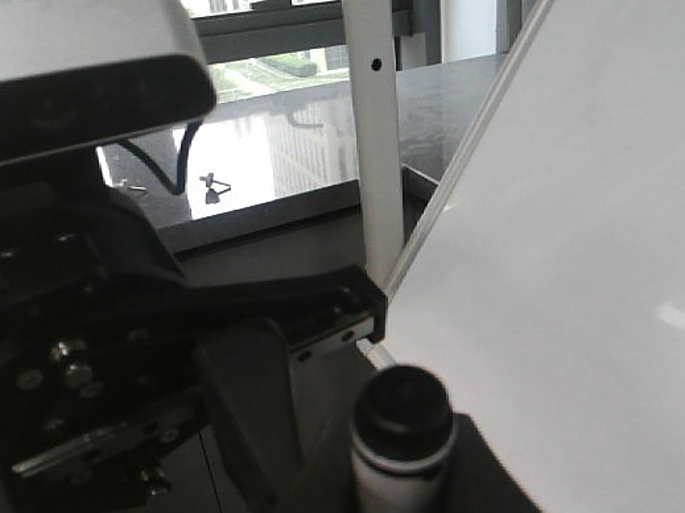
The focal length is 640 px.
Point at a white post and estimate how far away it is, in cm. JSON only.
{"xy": [367, 20], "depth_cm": 50.0}
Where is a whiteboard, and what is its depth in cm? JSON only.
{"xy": [605, 281], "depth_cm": 42.5}
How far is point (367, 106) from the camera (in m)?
0.531
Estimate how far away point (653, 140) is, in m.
0.424
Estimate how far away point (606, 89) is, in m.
0.467
